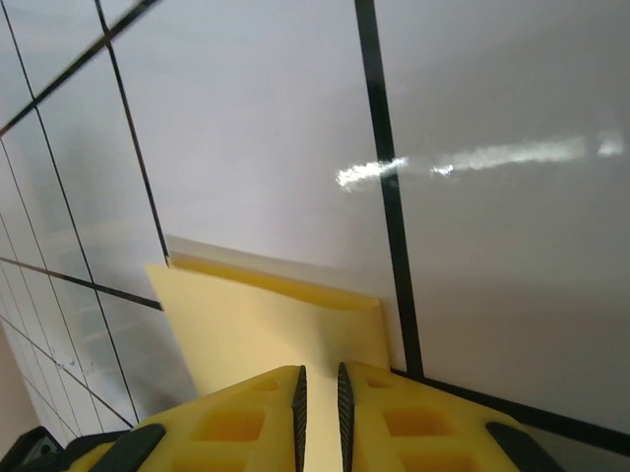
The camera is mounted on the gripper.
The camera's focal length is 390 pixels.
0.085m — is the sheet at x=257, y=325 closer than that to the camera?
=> no
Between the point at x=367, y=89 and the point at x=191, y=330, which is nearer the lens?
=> the point at x=367, y=89
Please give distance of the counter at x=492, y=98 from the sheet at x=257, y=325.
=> ~0.088m
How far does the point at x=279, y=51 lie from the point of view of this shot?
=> ~0.082m
